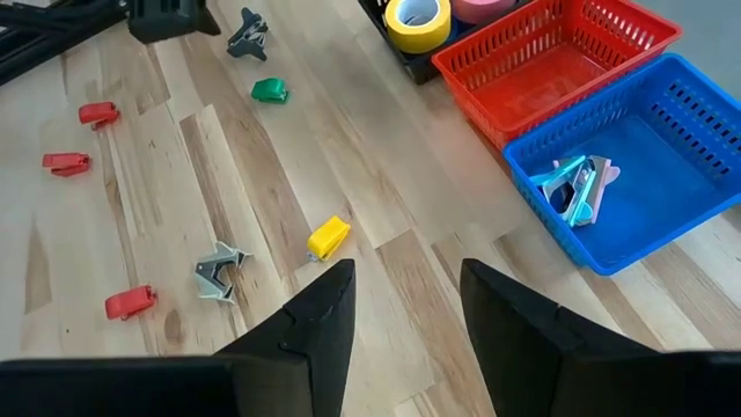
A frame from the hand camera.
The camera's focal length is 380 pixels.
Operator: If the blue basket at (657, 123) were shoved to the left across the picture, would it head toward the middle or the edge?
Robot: the middle
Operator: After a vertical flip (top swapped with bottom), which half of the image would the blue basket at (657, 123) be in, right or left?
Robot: right
